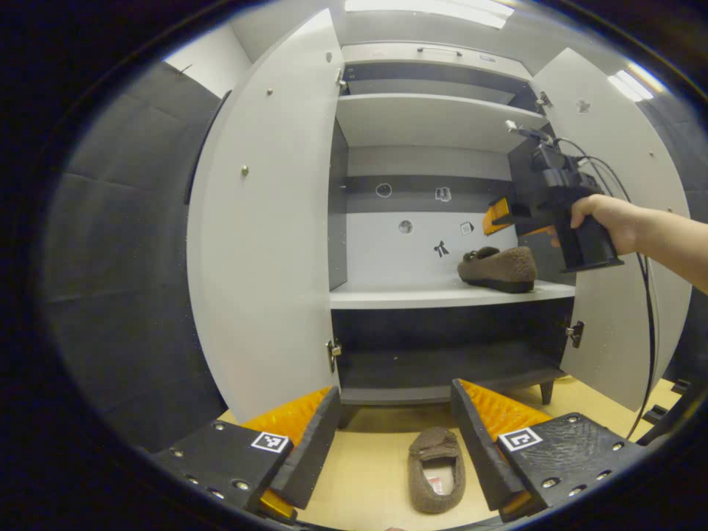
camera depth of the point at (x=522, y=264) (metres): 0.316
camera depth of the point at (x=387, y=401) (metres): 0.332
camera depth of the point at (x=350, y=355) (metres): 0.517
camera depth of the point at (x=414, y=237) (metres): 0.637
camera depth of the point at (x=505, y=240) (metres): 0.592
